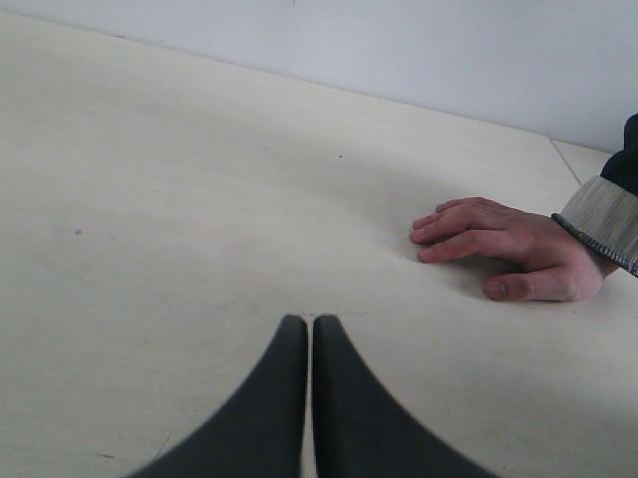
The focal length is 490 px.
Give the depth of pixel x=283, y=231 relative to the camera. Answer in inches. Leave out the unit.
16.0

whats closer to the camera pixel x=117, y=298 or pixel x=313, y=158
pixel x=117, y=298

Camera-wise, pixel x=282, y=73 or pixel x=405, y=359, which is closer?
pixel x=405, y=359

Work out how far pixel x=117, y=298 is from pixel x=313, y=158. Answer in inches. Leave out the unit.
10.1

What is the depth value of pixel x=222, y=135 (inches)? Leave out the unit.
19.8

